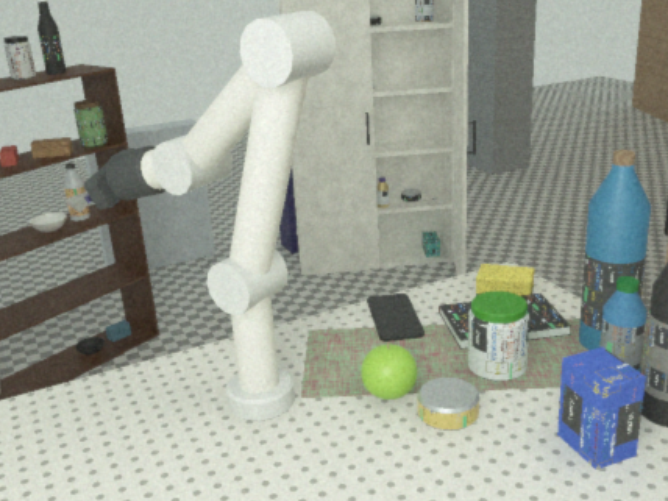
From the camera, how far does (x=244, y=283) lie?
97.3 centimetres

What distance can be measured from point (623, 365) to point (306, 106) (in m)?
2.187

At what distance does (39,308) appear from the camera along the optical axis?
8.204 feet

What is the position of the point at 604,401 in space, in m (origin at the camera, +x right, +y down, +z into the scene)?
(0.320, 0.179, 0.883)

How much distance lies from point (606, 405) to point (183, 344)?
204.2 cm

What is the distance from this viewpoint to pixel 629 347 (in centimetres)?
106.9

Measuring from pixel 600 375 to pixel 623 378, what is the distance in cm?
2.7

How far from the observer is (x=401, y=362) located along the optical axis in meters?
1.053

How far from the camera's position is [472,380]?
1.119m

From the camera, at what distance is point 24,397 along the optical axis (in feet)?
3.797

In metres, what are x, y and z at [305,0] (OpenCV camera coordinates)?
(-0.106, -0.922, 2.787)

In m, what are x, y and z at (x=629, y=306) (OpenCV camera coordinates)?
(0.417, 0.079, 1.053)

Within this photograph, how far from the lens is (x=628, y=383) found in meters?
0.887

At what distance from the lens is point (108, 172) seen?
109.1 centimetres

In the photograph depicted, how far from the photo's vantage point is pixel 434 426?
1.013 meters
